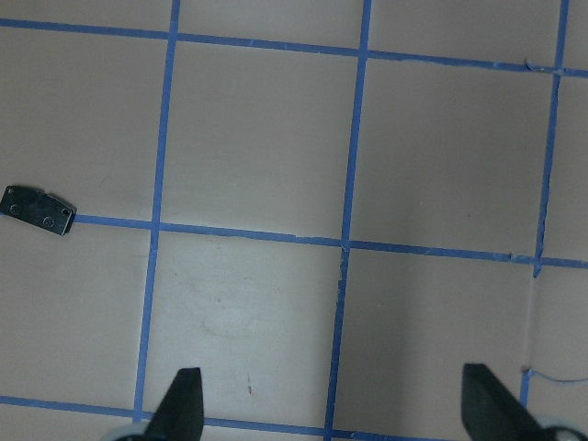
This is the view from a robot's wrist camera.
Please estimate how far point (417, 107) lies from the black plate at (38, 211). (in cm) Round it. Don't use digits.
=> Forty-nine centimetres
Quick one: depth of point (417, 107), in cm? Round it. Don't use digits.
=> Fifty-three centimetres
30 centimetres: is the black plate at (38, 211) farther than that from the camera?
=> Yes
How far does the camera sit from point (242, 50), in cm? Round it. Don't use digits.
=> Fifty-three centimetres
